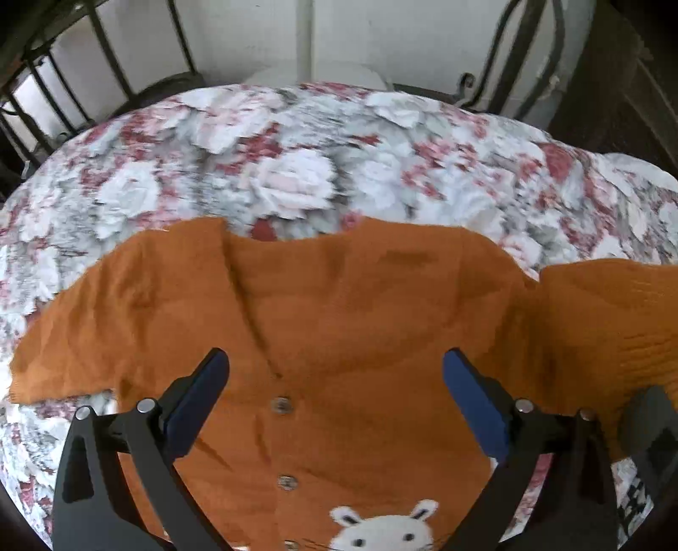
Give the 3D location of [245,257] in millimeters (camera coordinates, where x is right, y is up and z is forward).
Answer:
(-68, 18, 187)

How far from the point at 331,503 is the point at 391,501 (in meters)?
0.045

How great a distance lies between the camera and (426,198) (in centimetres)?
19.7

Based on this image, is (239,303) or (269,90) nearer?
(239,303)

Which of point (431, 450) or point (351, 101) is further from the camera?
point (351, 101)

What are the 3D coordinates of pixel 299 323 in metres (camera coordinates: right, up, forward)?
(-0.024, -0.028, 0.171)

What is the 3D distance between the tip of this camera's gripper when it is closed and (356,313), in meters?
0.045

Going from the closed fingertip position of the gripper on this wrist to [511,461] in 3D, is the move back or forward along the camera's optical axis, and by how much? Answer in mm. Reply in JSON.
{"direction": "back", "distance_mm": 87}

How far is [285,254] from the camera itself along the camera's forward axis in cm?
18.9

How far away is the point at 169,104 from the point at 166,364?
0.983ft

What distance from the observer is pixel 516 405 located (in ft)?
0.205

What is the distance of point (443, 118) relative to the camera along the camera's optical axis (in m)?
0.206

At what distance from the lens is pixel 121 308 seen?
17.1 cm

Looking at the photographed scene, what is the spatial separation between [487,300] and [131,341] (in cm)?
28.8

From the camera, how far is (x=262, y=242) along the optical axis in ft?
0.634

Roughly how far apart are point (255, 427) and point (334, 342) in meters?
0.084

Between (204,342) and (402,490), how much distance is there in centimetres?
18.3

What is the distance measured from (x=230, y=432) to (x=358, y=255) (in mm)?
158

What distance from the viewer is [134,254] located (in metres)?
0.178

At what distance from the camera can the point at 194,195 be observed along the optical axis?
0.201 meters

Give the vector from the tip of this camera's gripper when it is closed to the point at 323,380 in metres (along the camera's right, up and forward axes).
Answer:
(-0.008, -0.030, 0.031)

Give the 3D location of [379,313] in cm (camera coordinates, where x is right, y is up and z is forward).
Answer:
(2.9, -2.2, 17.1)

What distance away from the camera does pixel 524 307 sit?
0.549ft

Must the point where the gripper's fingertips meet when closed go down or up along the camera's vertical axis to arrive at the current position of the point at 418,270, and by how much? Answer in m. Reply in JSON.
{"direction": "up", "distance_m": 0.042}
